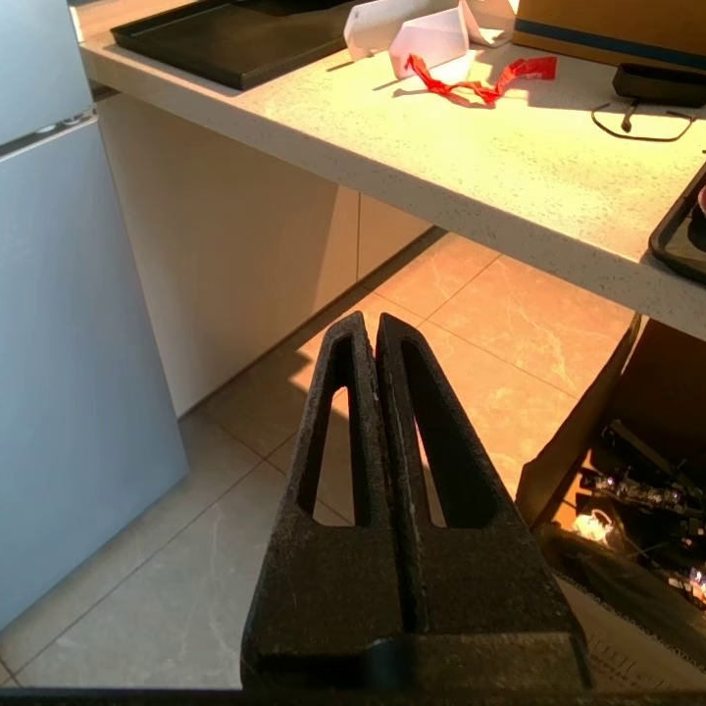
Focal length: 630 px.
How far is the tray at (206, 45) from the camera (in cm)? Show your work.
Physical size ≈ 28.1 cm
Edges: (120, 45), (344, 45)
Size in the image = 344 − 120 = 224 px
Depth = focal length × physical size ÷ size in the image = 630 × 28.1 ÷ 224 = 79.0 cm
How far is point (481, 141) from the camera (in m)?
0.61
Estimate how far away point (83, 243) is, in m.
0.86
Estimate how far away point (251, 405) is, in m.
1.46
